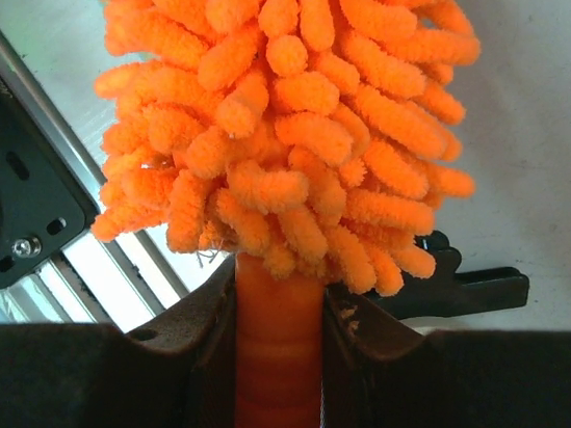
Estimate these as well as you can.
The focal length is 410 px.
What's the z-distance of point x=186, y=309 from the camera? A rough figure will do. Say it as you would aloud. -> ninety-five millimetres
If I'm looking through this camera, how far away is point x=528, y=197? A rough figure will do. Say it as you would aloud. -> one hundred ninety-five millimetres
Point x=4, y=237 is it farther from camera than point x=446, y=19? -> yes
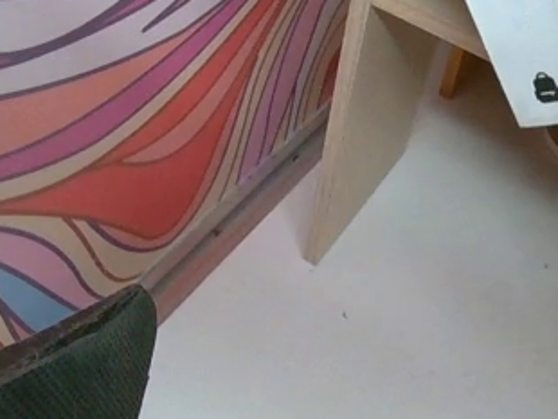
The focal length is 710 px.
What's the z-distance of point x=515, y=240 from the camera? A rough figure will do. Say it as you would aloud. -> five hundred sixty-seven millimetres
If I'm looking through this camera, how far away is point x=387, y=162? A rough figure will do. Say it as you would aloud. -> five hundred seventy-two millimetres
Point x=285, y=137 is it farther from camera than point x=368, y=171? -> yes
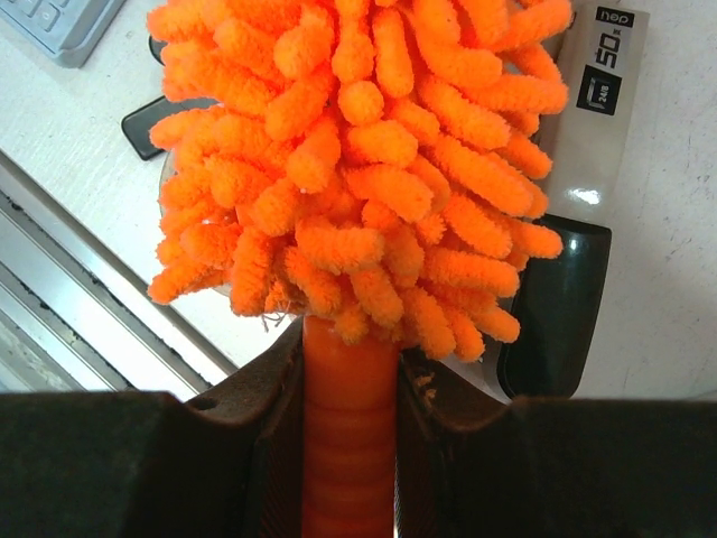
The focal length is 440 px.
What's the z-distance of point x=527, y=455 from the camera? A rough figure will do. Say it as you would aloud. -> thirty-seven millimetres
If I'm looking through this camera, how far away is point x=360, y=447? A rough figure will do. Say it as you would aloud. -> one hundred seven millimetres
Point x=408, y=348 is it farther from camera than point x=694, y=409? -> yes
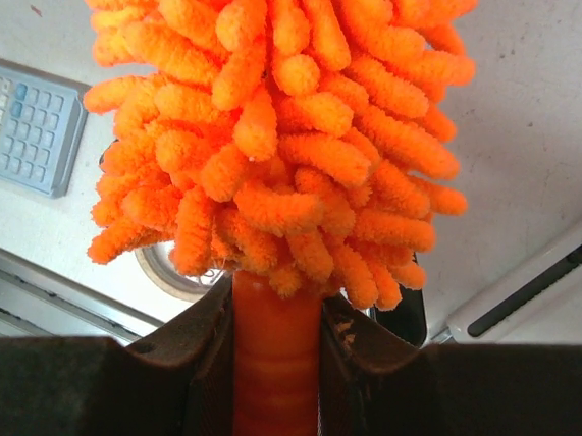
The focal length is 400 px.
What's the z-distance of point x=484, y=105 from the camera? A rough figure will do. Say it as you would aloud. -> two hundred forty-eight millimetres
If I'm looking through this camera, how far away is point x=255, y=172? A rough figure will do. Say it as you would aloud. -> eighty-seven millimetres
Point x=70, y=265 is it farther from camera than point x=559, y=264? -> yes
